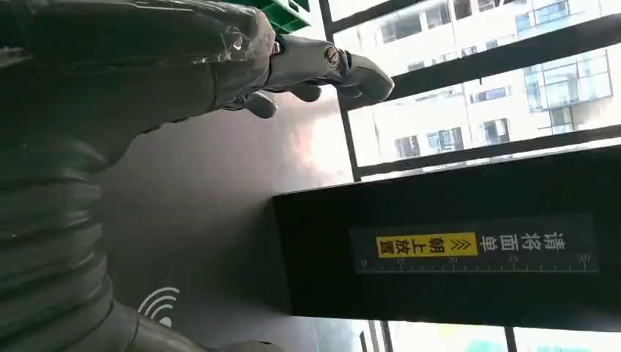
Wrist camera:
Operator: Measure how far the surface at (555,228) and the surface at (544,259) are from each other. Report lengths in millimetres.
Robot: around 26 mm
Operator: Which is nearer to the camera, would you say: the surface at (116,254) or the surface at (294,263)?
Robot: the surface at (116,254)
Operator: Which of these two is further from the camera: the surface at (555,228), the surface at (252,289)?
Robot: the surface at (252,289)
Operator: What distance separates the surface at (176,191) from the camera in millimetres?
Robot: around 247 mm
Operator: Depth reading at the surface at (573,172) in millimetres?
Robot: around 238 mm
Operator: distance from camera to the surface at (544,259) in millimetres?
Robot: around 249 mm
